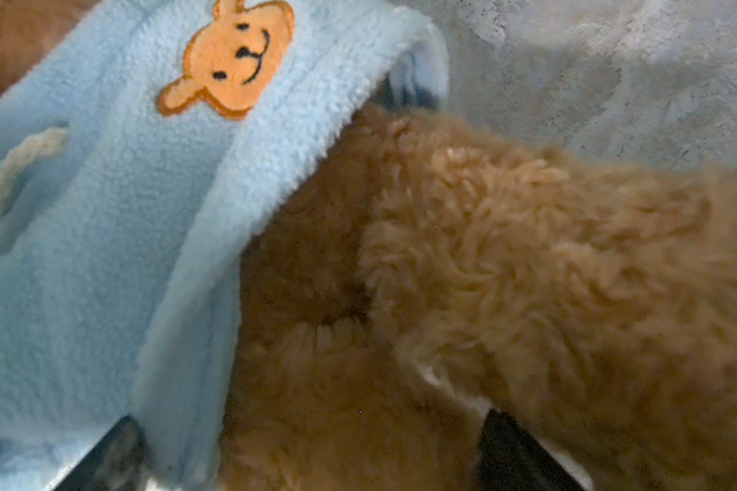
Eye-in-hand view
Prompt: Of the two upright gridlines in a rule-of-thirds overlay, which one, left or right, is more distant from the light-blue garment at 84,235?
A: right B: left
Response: A

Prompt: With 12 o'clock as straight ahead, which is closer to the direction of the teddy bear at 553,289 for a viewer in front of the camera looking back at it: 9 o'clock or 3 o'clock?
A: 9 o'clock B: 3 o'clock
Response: A

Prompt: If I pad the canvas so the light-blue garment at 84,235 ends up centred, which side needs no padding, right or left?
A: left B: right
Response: B

